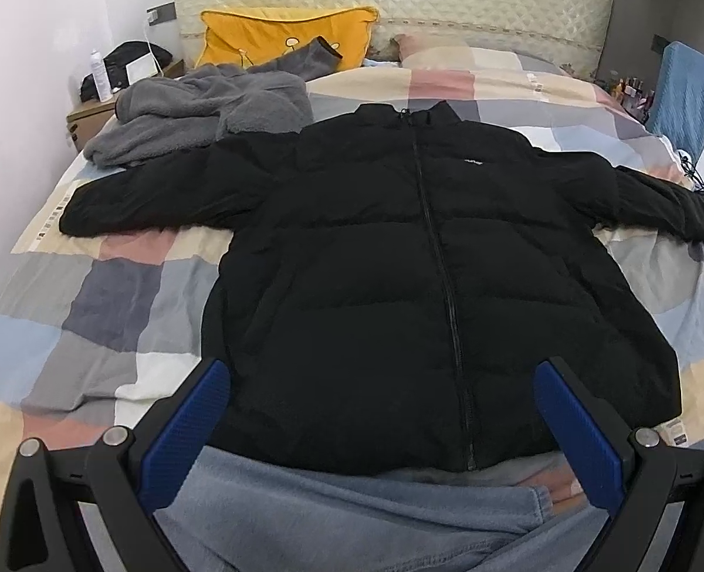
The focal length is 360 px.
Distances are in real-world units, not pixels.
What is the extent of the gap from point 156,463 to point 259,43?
51.37 inches

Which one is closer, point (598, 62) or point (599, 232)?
point (599, 232)

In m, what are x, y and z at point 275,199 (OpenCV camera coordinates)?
(-0.121, -0.132, 0.543)

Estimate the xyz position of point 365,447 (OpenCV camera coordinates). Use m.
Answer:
(0.009, 0.134, 0.278)

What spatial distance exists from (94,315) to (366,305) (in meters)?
0.419

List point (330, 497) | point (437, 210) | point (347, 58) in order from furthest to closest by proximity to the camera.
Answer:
point (347, 58) > point (437, 210) > point (330, 497)

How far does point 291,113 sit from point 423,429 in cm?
66.9

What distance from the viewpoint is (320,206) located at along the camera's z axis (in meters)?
0.524

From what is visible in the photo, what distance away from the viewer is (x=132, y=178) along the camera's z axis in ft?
1.937

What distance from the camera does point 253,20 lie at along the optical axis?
973mm

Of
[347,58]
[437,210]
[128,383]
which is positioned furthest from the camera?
[347,58]

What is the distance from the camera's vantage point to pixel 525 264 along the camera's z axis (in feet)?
1.339

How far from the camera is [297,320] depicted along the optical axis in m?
0.373

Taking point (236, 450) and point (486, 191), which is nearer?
point (236, 450)

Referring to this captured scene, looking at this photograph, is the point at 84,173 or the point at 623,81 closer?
the point at 84,173

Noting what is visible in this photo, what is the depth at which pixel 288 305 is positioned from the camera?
1.286ft

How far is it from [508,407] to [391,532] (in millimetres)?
150

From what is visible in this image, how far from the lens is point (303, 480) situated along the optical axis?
0.260 metres

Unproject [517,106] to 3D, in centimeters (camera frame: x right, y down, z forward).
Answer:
(43.1, -46.9, 79.4)

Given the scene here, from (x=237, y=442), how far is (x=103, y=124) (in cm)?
139.5

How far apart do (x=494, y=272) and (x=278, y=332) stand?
248mm

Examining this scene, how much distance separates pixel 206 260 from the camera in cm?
50.2

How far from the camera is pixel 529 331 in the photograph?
33.3cm
